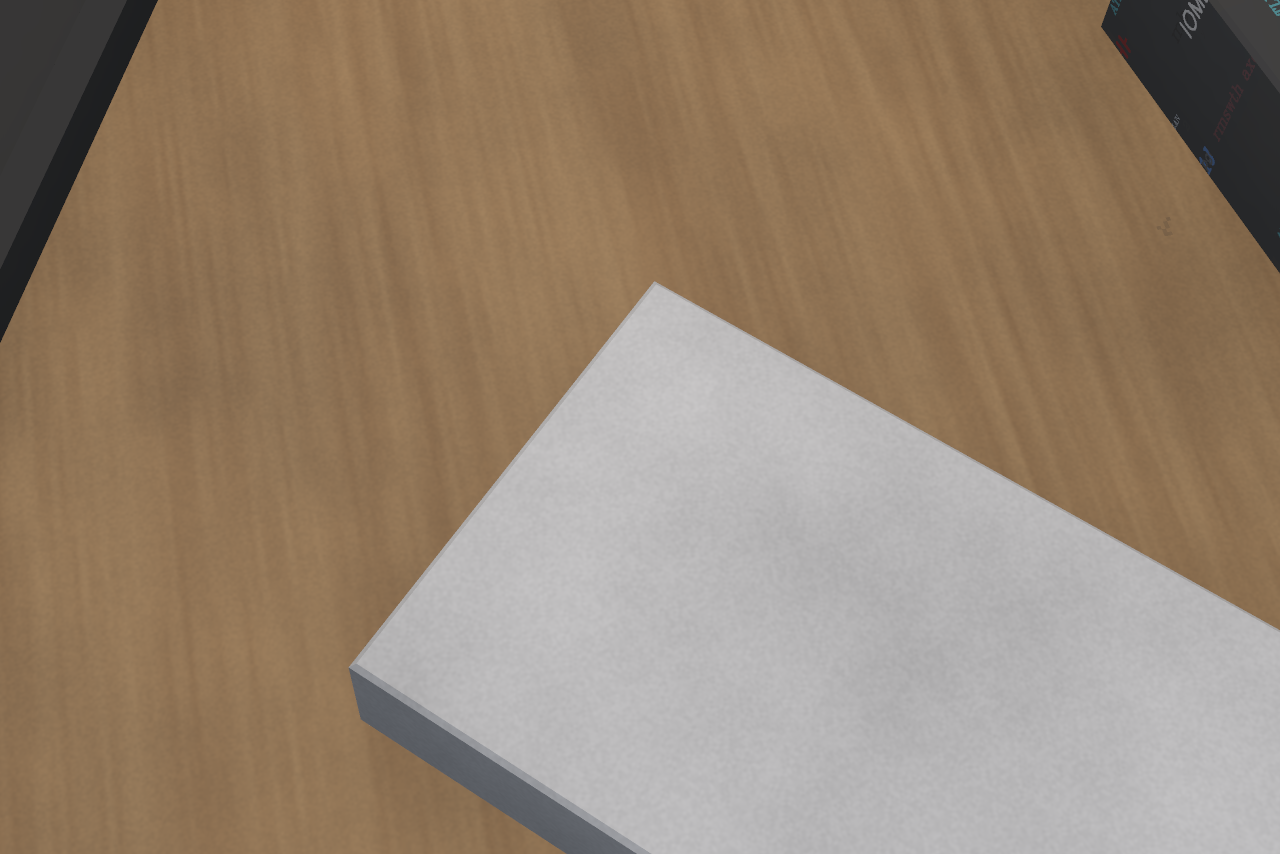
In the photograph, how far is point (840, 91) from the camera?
33.6cm

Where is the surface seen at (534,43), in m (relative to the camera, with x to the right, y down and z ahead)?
(-0.019, -0.068, 0.338)

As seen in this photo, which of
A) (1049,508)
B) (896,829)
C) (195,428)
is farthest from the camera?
(195,428)

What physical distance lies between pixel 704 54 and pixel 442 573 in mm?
121

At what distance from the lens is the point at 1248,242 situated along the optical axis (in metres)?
0.32

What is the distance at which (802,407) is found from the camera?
10.98 inches

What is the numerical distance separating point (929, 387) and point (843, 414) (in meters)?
0.03

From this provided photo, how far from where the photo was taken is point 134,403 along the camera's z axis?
0.980 feet

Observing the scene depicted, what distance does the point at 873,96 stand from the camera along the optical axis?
0.34 meters

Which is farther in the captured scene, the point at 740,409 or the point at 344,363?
the point at 344,363

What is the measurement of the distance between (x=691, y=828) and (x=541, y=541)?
1.80 inches

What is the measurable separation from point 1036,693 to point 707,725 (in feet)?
0.15

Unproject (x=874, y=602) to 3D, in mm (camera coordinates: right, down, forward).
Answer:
(32, 24, 264)

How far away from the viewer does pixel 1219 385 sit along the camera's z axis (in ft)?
1.01

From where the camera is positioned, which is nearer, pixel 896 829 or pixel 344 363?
pixel 896 829

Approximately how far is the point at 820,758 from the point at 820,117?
0.415ft

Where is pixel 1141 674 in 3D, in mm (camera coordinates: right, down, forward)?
(68, 34, 260)

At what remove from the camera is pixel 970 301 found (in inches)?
12.38

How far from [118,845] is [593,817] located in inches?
2.68

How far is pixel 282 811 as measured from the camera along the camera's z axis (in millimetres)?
267

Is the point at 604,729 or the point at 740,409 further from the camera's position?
the point at 740,409

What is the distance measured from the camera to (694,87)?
335 millimetres

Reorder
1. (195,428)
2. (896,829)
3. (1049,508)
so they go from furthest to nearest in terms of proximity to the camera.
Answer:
(195,428) > (1049,508) > (896,829)
